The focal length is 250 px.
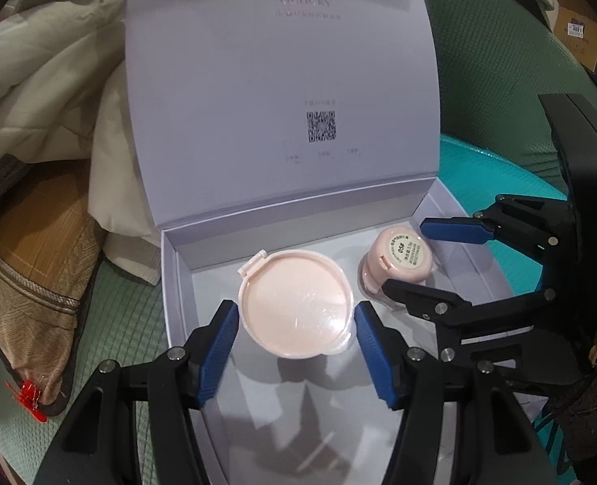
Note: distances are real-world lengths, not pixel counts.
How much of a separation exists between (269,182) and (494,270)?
0.723 ft

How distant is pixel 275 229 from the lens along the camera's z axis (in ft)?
0.708

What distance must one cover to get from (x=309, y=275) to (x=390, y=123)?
144mm

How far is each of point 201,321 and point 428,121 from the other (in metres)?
0.265

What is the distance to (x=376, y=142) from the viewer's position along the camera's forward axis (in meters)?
0.183

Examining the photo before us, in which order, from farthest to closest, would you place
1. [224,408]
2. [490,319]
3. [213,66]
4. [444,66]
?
[444,66], [224,408], [213,66], [490,319]

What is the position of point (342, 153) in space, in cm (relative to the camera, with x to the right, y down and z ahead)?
(3.4, -6.9, 18.3)

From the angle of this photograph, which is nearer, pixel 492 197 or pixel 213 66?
pixel 213 66

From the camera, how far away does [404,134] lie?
0.182 meters

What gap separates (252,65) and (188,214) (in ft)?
0.388

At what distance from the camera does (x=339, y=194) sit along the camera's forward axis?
20.2cm

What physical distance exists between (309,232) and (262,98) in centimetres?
13.0

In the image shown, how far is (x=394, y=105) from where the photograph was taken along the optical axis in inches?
6.68

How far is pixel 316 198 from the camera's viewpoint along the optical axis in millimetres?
201

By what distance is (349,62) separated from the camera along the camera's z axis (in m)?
0.151

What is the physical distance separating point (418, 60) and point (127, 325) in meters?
0.326

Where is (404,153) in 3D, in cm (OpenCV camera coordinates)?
(9.1, -7.7, 19.1)

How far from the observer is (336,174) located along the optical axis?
0.628 feet

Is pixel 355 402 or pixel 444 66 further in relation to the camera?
pixel 444 66

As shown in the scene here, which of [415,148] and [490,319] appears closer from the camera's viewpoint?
[490,319]

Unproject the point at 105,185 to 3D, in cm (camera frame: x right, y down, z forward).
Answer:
(-16.2, -4.7, 15.8)

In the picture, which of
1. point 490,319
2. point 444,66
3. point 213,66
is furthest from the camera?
point 444,66

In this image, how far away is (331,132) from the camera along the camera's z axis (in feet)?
0.569
